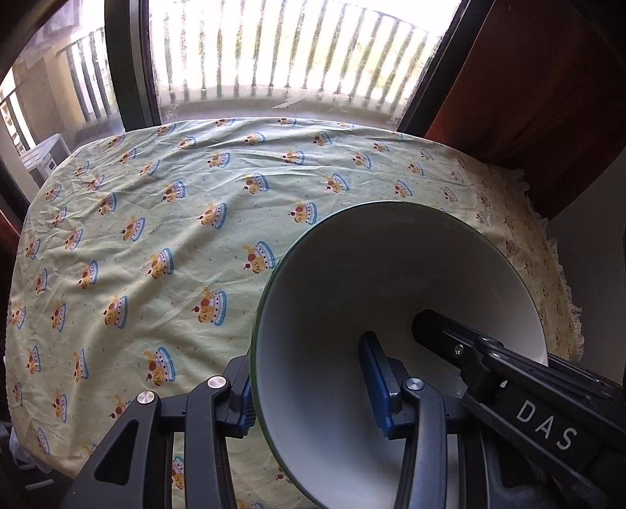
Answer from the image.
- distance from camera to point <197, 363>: 8.1 inches
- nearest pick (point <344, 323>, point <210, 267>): point <344, 323>
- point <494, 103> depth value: 14.7 inches
